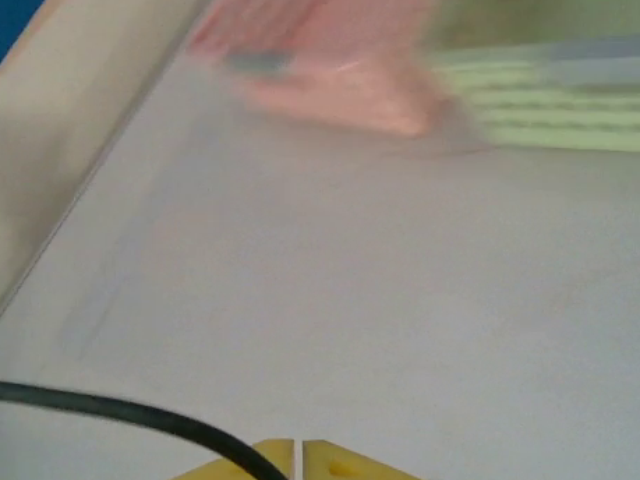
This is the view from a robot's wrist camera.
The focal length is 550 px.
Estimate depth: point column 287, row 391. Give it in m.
About 0.319m
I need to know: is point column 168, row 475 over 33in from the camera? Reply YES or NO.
NO
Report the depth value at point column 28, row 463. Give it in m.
About 0.437m
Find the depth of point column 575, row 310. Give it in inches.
About 9.8in
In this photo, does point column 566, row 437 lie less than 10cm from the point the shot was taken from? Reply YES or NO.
NO
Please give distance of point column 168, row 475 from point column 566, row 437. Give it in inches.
About 9.5in
